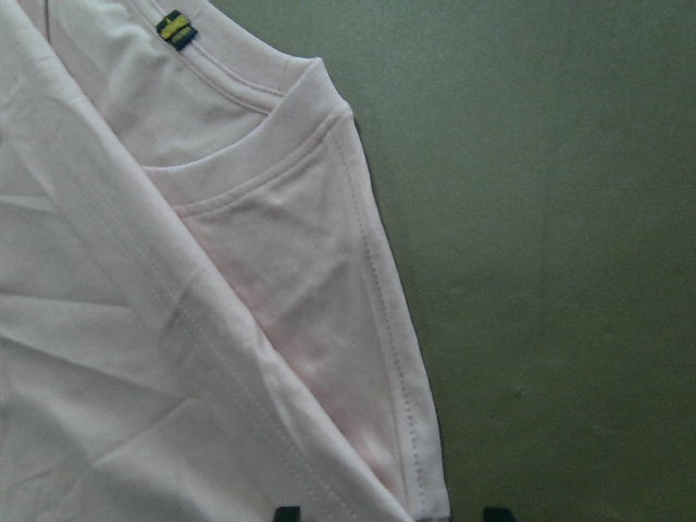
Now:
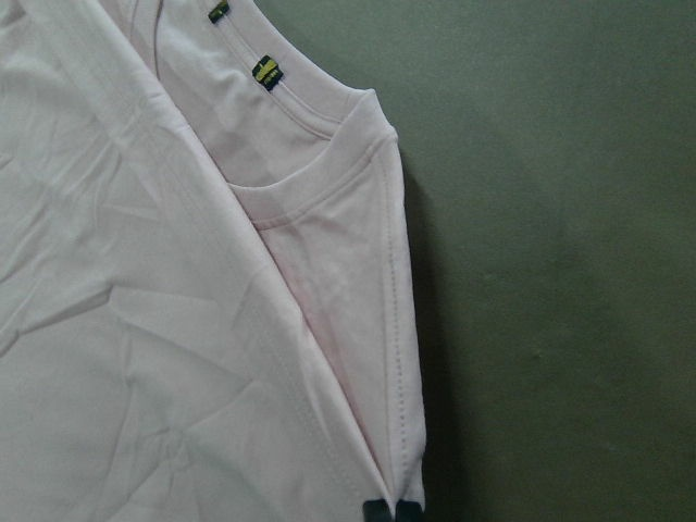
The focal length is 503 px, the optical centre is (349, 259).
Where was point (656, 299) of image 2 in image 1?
[668, 319]
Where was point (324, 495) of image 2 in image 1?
out of view
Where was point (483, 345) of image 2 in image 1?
[449, 378]
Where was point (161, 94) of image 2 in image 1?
[50, 58]
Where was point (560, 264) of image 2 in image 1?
[546, 275]
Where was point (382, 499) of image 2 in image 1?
out of view
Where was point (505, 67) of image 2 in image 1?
[475, 28]
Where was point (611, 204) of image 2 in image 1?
[609, 199]
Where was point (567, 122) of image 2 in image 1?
[552, 95]
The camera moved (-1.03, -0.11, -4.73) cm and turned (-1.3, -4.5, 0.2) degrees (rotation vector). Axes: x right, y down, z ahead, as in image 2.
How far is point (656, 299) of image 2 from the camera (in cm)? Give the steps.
In image 1: (668, 319)
Lens distortion: small
With the camera's turn undone = (668, 319) rotated by (1.3, 4.5, -0.2) degrees = (726, 309)
Shift in x = 726 - 656 = 70 px
Pixels from centre = 726 - 349 = 377 px
Depth = (focal length * move right - pixels from centre * move ahead) / shift = (503 * (-1.03) - 377 * (-4.73)) / 70 = (-518.09 - (-1783.21)) / 70 = 1265.12 / 70 = 18.1 cm
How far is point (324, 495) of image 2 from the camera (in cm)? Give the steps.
In image 1: out of view, so can't triangulate
Depth by eye ~ 20.0 cm
